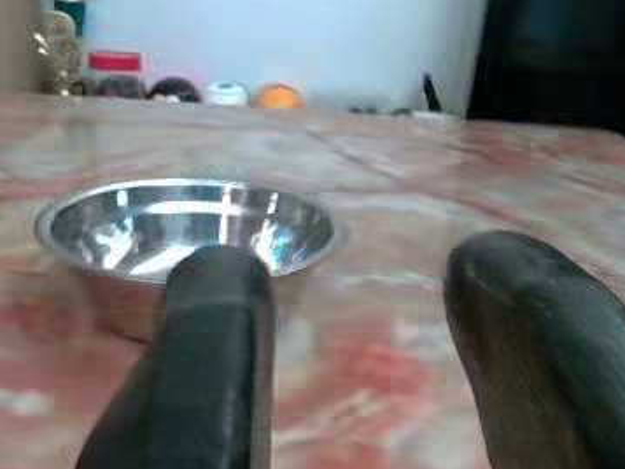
Would pixel column 265, row 151 be farther from the viewpoint than pixel column 65, row 354?
=> Yes
For this image, determine the depth of pixel column 487, row 405. Report lengths in cm. Tell me briefly.
=> Pixel column 487, row 405 is at a depth of 9.1 cm.
Depth to pixel column 603, row 133, please. Report lengths in cm. Tell me briefly.
=> From the lens, pixel column 603, row 133 is about 90.2 cm away.
How much distance separates the camera from pixel column 105, row 286 (cm)? Tell me briefly.
=> The camera sees pixel column 105, row 286 at a depth of 29.5 cm.
